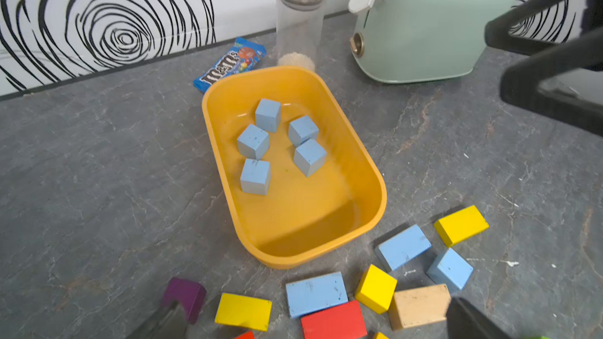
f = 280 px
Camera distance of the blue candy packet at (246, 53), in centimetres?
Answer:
49 cm
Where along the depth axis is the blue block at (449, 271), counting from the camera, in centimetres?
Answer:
30 cm
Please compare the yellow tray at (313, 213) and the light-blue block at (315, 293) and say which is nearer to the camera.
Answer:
the light-blue block
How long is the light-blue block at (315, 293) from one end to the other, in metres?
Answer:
0.06 m
